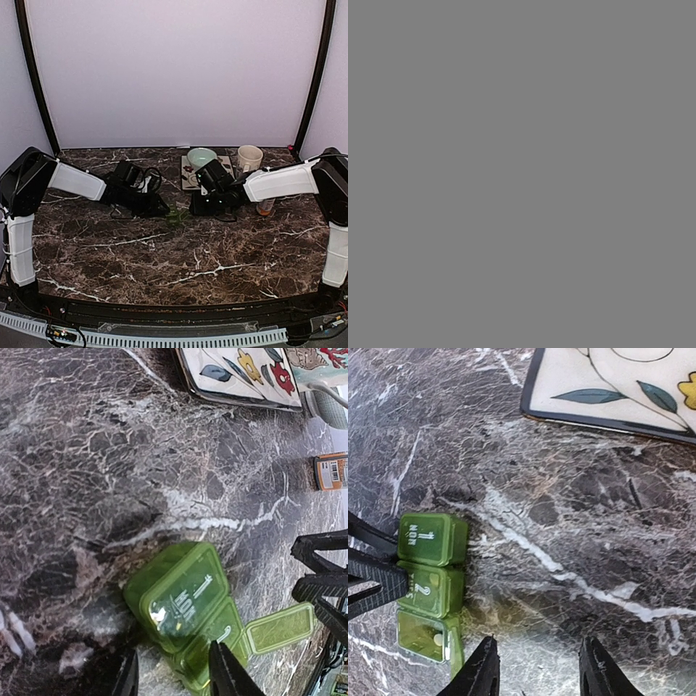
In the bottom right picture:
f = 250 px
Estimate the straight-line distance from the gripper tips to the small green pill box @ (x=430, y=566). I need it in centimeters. roughly 7.4 cm
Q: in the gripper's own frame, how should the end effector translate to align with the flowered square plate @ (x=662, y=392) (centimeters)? right 6.6 cm and up 10.3 cm
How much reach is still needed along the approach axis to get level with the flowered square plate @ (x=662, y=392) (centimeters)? roughly 6.9 cm
